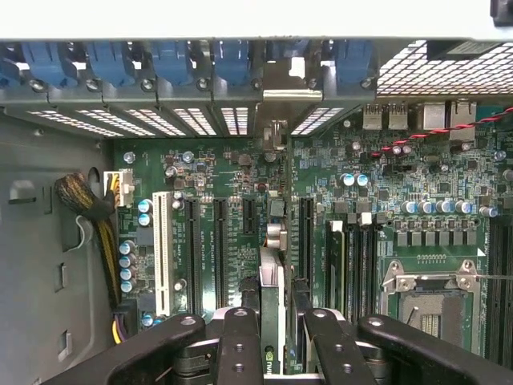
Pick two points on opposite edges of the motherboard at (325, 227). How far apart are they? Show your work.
Real size ≈ 28.9 cm
Opposite edges: (118, 214), (506, 239)
Size in pixels = √((506 - 118)² + (239 - 214)²) = 389 px
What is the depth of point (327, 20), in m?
0.077
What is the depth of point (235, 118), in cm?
15.5
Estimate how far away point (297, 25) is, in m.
0.077
